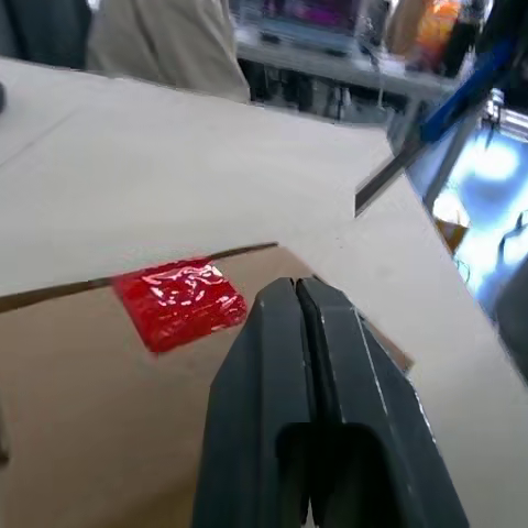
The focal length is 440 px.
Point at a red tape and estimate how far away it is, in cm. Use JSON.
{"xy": [182, 301], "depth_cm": 16.6}
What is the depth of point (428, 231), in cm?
43.1
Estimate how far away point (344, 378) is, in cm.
6.1
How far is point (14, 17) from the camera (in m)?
0.94
